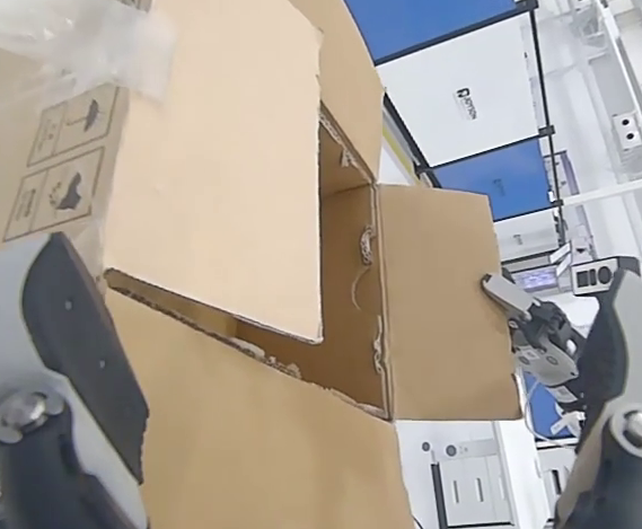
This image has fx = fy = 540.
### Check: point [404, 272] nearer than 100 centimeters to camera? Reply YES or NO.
YES

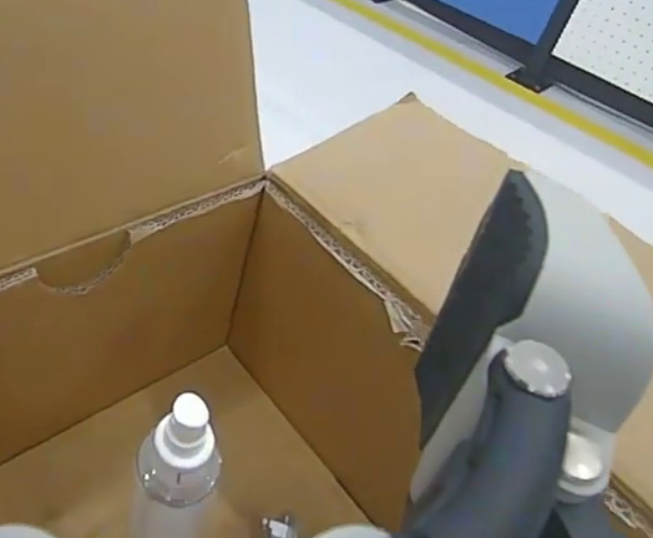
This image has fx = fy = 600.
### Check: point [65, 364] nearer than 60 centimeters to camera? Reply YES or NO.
YES

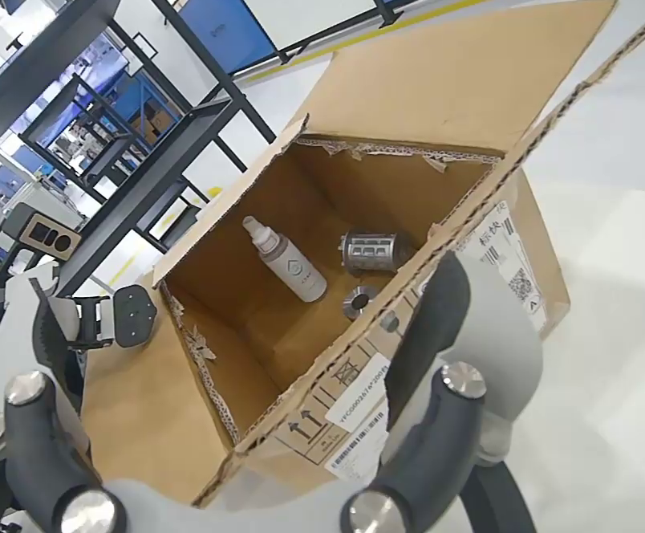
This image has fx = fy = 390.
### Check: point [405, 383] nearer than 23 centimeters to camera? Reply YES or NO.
YES

